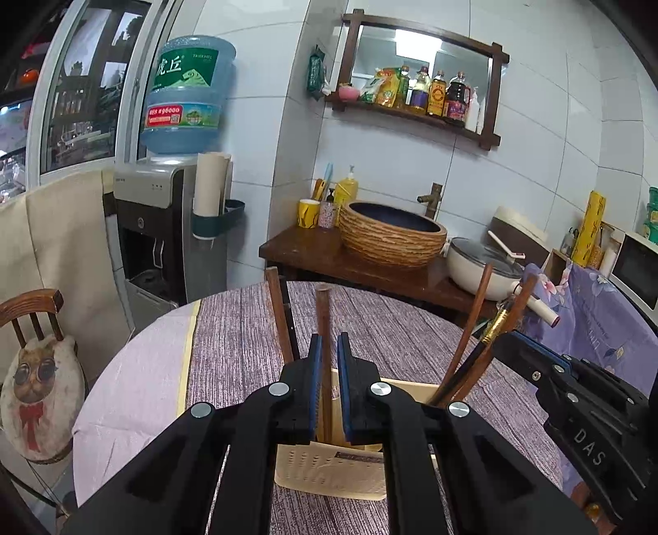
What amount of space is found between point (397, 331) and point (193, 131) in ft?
2.42

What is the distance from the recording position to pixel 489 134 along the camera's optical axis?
77.8 centimetres

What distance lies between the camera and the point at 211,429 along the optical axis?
0.06 m

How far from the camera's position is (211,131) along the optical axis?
0.61 m

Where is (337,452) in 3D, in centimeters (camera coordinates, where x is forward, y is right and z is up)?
(13.3, 0.5, -11.2)

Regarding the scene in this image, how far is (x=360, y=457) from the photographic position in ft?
0.44

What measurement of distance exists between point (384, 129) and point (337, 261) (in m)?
0.64

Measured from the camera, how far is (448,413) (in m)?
0.06

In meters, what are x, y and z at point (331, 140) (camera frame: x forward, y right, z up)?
(1.002, 0.006, 0.599)

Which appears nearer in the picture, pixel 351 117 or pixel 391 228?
pixel 391 228

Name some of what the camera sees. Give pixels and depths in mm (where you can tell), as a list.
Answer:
- dark wooden chopstick [324, 329]
- cream slotted utensil holder [330, 473]: 159 mm
- purple-clothed round worktop [247, 341]: 393 mm

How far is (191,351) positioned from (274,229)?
1.905 ft

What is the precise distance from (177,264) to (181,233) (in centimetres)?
9.2

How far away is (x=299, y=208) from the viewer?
989 mm

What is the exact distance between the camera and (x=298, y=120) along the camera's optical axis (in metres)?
0.75

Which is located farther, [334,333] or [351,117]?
[351,117]

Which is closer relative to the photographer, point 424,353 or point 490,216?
point 424,353

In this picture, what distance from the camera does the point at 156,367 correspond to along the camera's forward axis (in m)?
0.30
